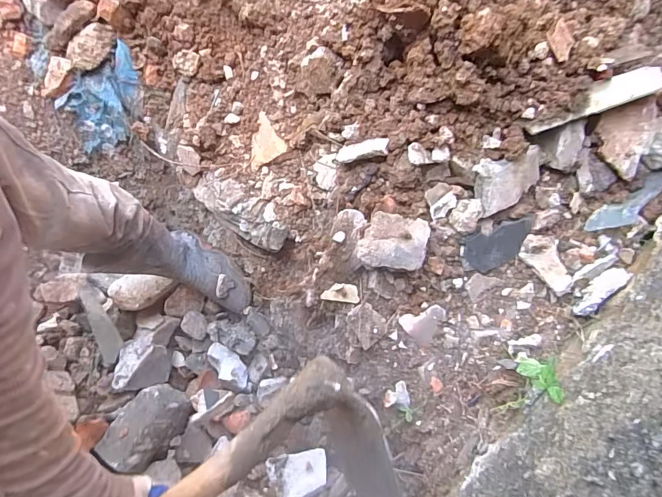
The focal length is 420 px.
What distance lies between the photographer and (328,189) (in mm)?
776

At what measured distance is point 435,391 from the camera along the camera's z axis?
28.42 inches

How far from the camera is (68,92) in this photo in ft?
3.04

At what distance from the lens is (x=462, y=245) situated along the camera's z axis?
0.73 metres

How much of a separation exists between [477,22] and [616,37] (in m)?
0.28

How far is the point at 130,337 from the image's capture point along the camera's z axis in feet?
3.26

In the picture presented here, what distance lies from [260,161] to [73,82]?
0.46 metres

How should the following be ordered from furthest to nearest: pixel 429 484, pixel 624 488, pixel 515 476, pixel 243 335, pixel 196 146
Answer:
pixel 243 335, pixel 196 146, pixel 429 484, pixel 515 476, pixel 624 488

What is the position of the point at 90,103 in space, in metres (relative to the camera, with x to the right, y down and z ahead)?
(-0.529, -0.318, 0.932)

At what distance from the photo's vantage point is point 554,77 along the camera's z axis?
0.69 m

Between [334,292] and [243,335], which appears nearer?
[334,292]

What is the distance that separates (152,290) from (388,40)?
74.7 centimetres

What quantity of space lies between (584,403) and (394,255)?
0.33 meters

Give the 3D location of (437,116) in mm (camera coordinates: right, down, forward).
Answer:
(178, -219, 707)

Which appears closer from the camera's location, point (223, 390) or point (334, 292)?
point (334, 292)

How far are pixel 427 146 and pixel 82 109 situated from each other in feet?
2.49

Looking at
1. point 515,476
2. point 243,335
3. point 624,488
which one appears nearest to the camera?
point 624,488

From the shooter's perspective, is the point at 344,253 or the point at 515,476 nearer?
the point at 515,476

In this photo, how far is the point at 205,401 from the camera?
0.94 m

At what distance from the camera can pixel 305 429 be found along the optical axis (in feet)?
2.99

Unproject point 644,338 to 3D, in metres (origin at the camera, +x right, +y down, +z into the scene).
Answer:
(0.362, 0.104, 0.490)

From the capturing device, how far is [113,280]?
101.2 centimetres

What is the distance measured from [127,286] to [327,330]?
1.650 feet
